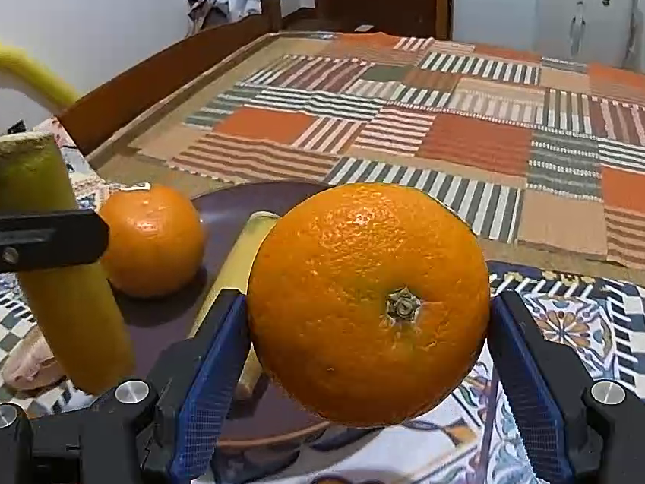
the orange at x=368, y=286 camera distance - 9.8 cm
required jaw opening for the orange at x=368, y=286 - 5.6 cm
